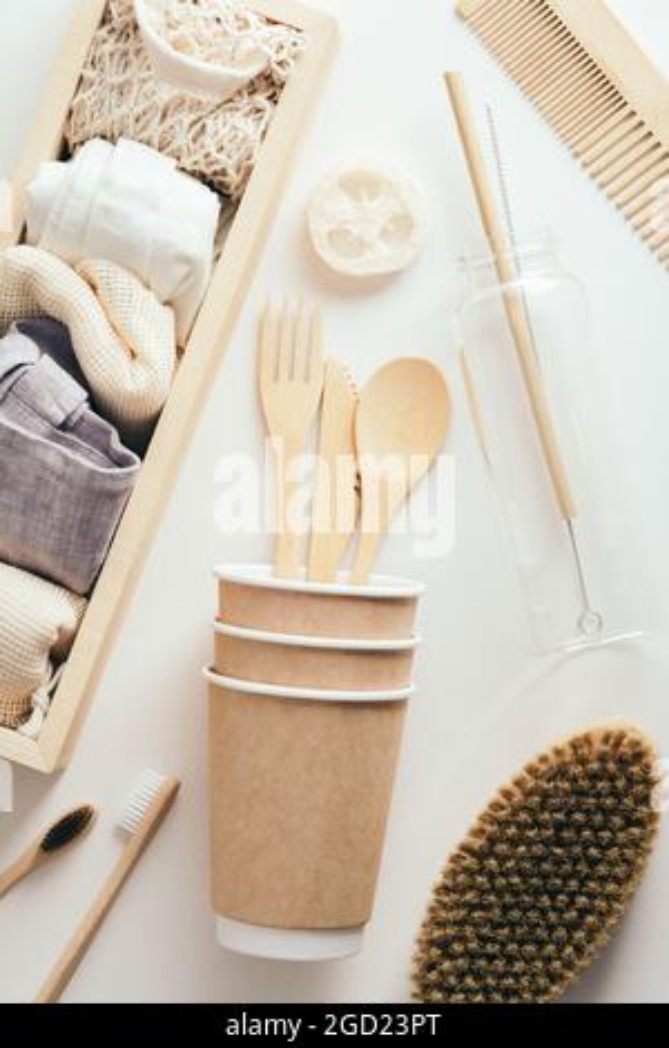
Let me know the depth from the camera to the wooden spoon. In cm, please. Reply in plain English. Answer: Relative to the camera, the wooden spoon sits at a depth of 81.9 cm.
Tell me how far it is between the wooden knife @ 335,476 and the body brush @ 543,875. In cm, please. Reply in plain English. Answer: In the real scene, the wooden knife @ 335,476 and the body brush @ 543,875 are separated by 17.4 cm, point to point.
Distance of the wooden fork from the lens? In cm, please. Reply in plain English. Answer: The z-distance from the camera to the wooden fork is 82.3 cm.
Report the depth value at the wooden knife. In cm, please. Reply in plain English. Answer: The picture puts the wooden knife at a depth of 82.2 cm.
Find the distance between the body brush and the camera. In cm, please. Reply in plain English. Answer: Seen from the camera, the body brush lies at a depth of 78.0 cm.
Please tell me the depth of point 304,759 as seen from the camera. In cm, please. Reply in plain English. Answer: The picture puts point 304,759 at a depth of 75.5 cm.
